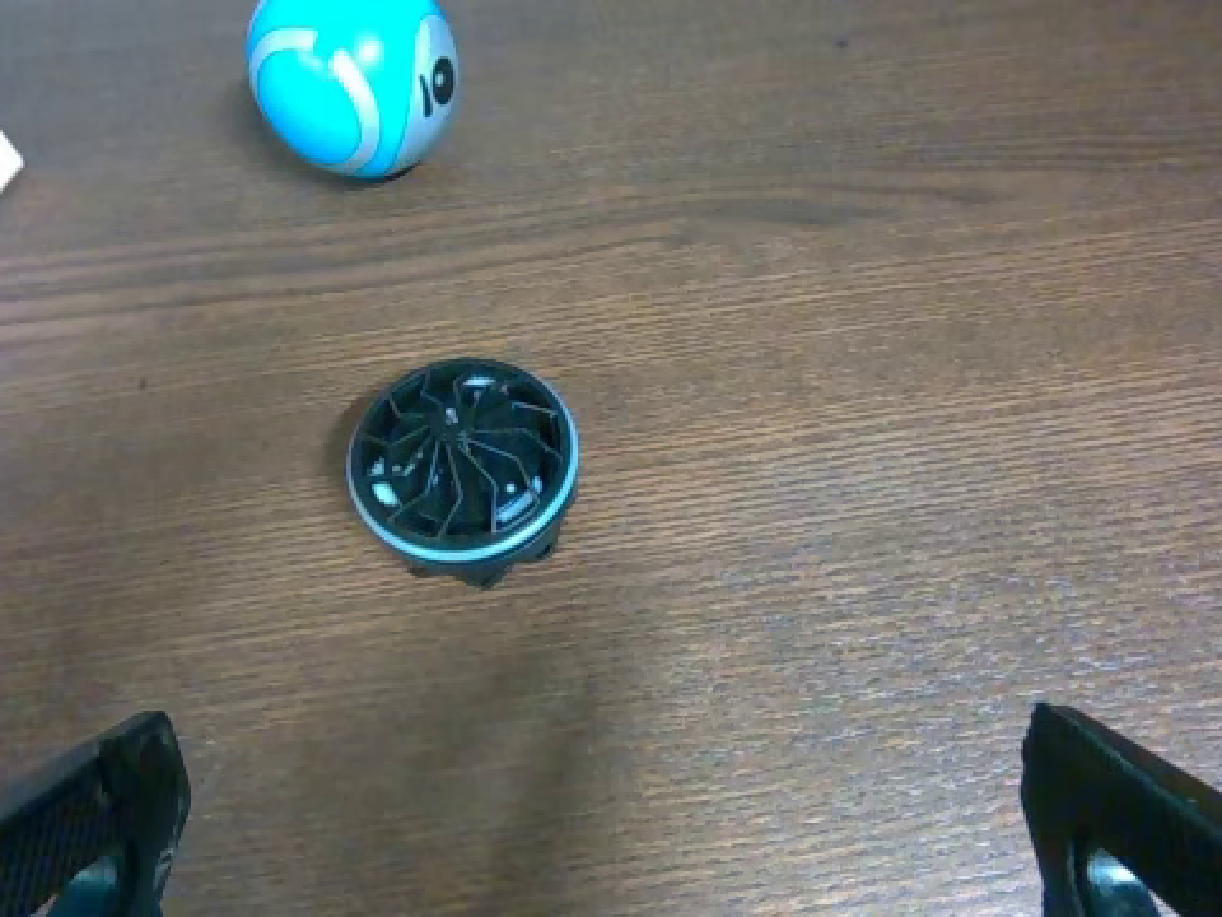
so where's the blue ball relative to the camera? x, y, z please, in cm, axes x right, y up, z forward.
(-6.1, 10.5, 21.9)

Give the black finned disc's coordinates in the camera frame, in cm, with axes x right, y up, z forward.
(-2.6, -0.4, 18.4)

